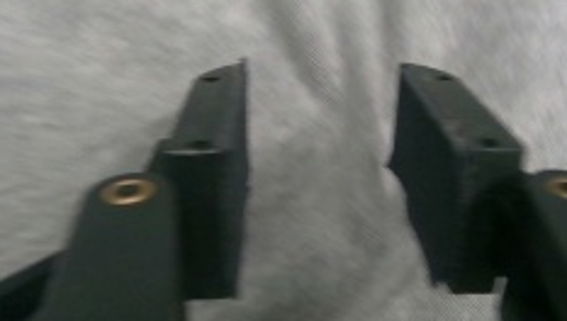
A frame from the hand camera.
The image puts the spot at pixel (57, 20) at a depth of 13cm.
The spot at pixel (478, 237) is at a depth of 8cm.
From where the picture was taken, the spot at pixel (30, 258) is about 11cm away.
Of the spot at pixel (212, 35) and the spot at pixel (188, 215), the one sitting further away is the spot at pixel (212, 35).
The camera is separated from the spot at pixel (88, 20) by 13cm.
